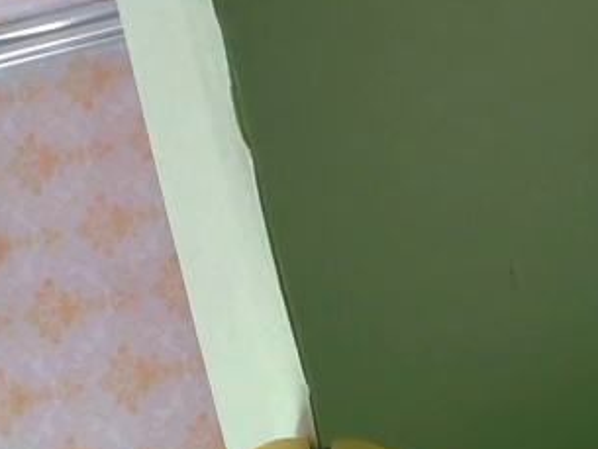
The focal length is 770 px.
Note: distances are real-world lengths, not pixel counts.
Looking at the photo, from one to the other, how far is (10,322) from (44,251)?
0.071m

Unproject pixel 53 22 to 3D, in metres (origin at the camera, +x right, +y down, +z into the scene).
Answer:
(-0.231, -0.191, 0.722)

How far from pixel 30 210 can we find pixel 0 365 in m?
0.145

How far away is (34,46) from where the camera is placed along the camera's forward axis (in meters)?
0.731

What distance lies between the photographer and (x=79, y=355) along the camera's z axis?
0.707m

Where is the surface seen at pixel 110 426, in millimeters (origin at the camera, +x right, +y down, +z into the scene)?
(-166, 179, 694)

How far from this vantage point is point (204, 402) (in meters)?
0.682

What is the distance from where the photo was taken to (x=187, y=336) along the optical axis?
2.271 feet

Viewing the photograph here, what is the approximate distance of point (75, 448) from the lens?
69.8 centimetres

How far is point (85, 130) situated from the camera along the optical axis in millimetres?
732

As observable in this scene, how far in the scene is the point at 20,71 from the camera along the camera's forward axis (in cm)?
75.0

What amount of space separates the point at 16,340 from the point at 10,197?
13.4 cm

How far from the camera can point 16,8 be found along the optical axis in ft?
2.310

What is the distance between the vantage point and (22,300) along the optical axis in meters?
0.723

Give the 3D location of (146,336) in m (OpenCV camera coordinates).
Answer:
(-0.137, 0.100, 0.699)
